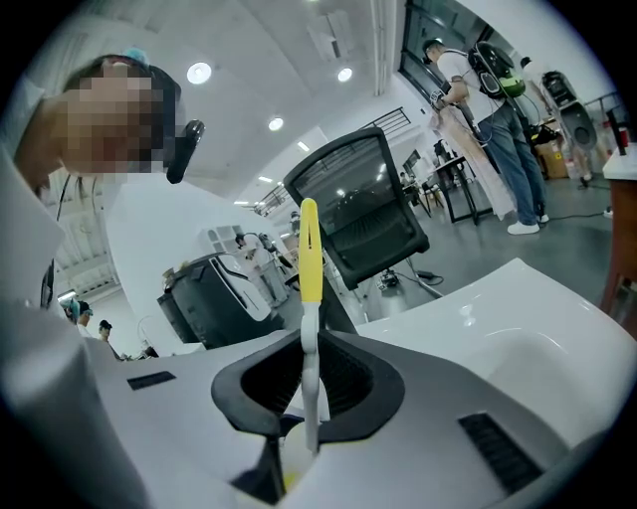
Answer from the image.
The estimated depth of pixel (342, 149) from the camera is 505 millimeters.
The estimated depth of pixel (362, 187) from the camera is 598 millimeters.
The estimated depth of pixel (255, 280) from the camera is 2468 millimeters.
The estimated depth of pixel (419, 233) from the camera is 599 millimeters.
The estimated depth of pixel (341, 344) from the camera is 78 millimeters.
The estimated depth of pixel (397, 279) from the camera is 1157 millimeters.
